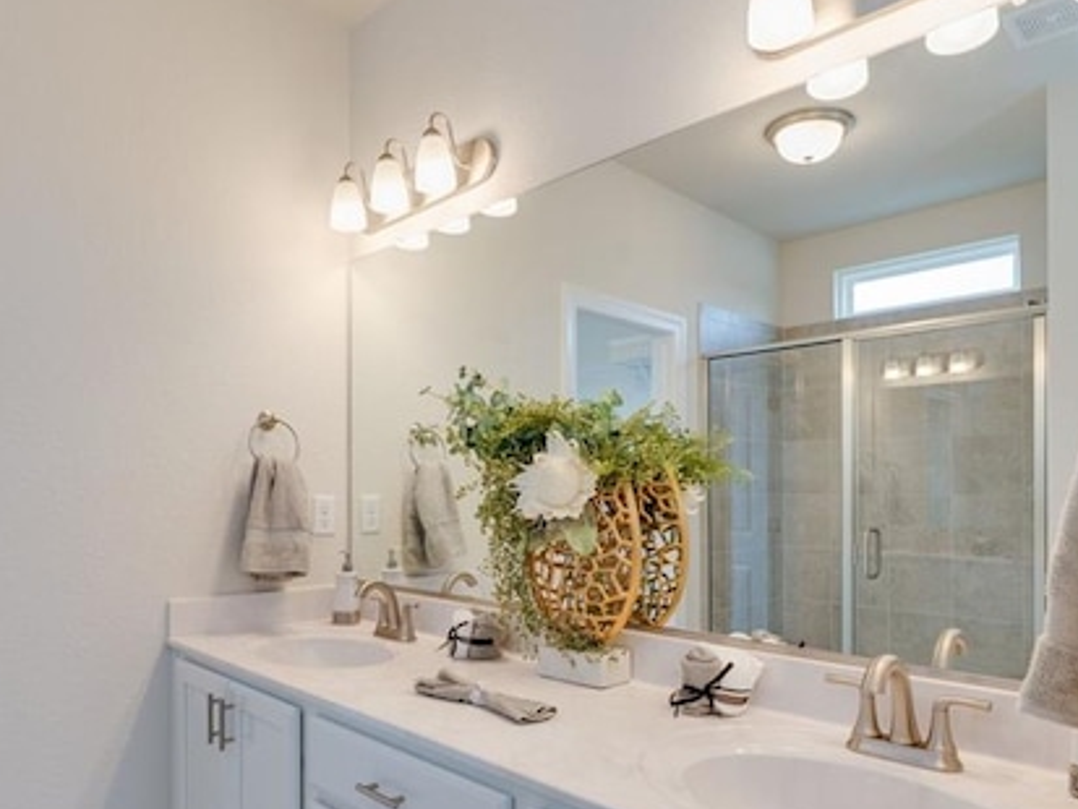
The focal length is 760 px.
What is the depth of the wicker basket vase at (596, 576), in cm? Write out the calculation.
Endpoints: (601, 491), (601, 649)
Real size ≈ 31.1 cm
Size in pixels = 649 - 491 = 158 px
Distance from the camera = focal length · real size / size in pixels = 760 · 31.1 / 158 = 149.6 cm
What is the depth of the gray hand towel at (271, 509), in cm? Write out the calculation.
Endpoints: (281, 457), (274, 579)
Real size ≈ 33.2 cm
Size in pixels = √((281 - 274)² + (579 - 457)²) = 122 px
Distance from the camera = focal length · real size / size in pixels = 760 · 33.2 / 122 = 206.8 cm
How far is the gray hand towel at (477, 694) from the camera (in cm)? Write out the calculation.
Endpoints: (418, 677), (553, 717)
Real size ≈ 25.2 cm
Size in pixels = √((553 - 418)² + (717 - 677)²) = 141 px
Distance from the camera = focal length · real size / size in pixels = 760 · 25.2 / 141 = 135.8 cm
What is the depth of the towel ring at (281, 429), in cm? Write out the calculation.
Endpoints: (248, 440), (301, 441)
Real size ≈ 15.0 cm
Size in pixels = √((301 - 248)² + (441 - 440)²) = 53 px
Distance from the camera = focal length · real size / size in pixels = 760 · 15.0 / 53 = 215.1 cm
